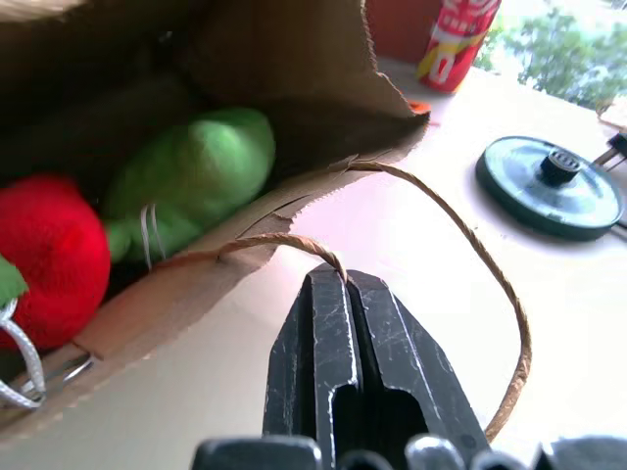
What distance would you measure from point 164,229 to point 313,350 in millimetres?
138

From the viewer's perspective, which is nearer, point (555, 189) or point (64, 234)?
point (64, 234)

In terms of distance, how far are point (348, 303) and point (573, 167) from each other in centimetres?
35.2

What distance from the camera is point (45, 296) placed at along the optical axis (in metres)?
0.132

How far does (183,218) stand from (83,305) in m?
0.058

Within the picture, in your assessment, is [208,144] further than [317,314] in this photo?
Yes

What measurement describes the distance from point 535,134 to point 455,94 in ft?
0.326

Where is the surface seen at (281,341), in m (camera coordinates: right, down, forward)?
(-0.005, 0.020, 0.071)

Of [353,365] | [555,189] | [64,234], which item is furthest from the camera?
[555,189]

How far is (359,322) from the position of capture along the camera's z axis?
0.072 meters

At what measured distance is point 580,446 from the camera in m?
0.047

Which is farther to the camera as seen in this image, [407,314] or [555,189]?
[555,189]

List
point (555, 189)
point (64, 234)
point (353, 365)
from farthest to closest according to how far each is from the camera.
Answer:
point (555, 189) → point (64, 234) → point (353, 365)

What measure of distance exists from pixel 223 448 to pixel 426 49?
19.21 inches

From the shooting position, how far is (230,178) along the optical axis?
178 mm

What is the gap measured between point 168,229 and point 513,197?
276 mm

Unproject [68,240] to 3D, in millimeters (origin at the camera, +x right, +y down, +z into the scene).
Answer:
(-87, 2, 137)

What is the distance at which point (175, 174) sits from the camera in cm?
17.5

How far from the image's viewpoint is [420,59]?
0.478 metres

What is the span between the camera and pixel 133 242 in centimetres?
17.8

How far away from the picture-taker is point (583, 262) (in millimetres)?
299

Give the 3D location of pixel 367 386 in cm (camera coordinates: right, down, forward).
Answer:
(0.9, 2.4, 6.2)

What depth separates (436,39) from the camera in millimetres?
429
